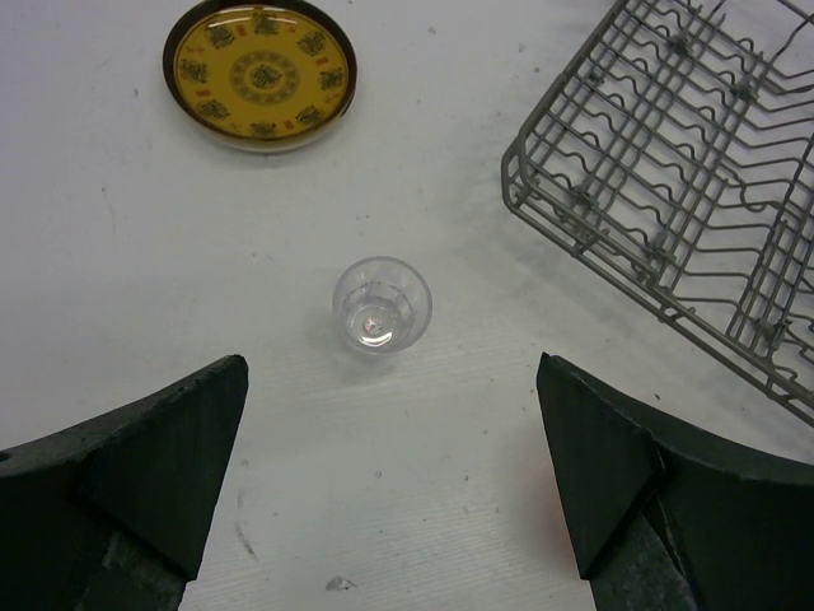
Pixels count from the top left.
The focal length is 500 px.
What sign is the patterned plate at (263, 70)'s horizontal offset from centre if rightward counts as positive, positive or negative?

negative

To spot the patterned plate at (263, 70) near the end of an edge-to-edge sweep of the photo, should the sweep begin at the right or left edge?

right

